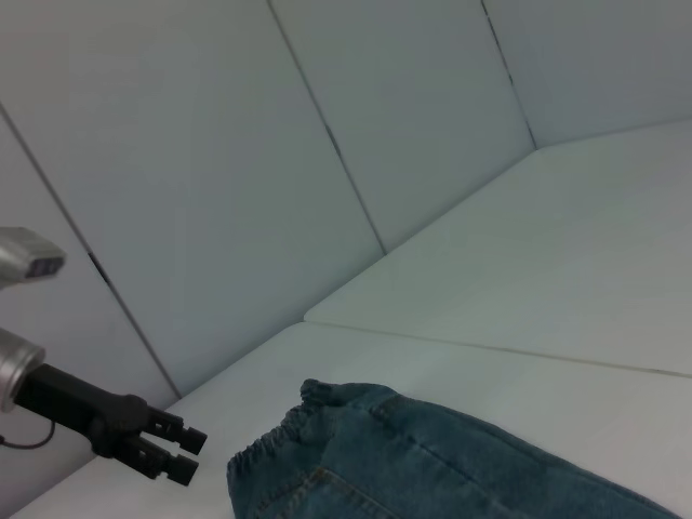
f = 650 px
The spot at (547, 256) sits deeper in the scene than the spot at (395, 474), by 25.2 cm.
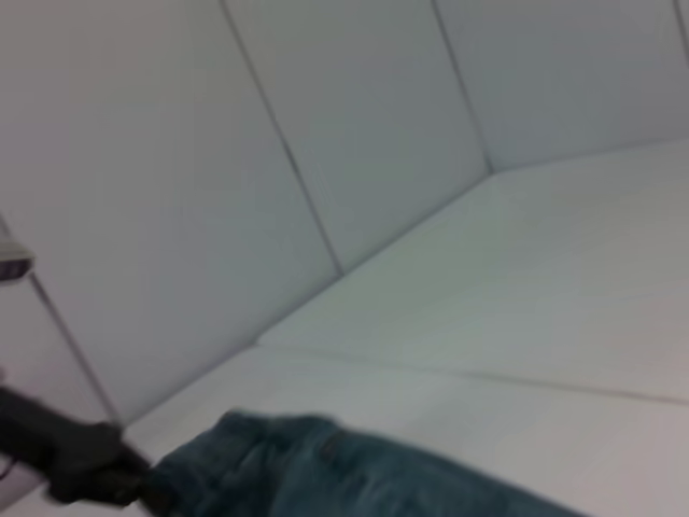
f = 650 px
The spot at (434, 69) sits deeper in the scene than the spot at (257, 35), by 16.8 cm.
